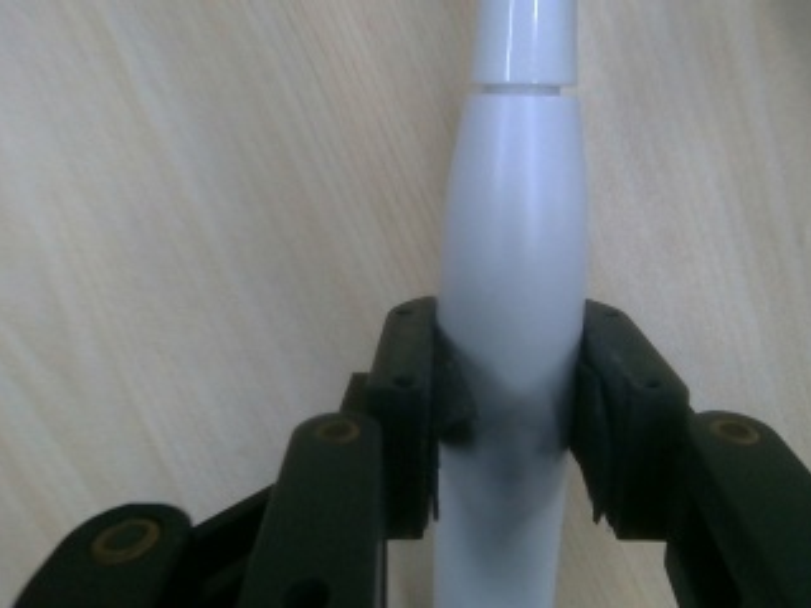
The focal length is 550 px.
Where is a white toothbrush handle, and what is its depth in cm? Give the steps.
Position in the image: (513, 292)
Opposite edges: (439, 302), (583, 305)
Size in the image = √((583 - 439)² + (305 - 302)²) = 144 px
Physical size ≈ 2.3 cm
Distance = focal length × physical size / size in the image = 550 × 2.3 / 144 = 8.8 cm
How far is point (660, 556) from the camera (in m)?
0.145
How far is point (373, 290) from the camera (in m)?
0.132
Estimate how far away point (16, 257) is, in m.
0.131
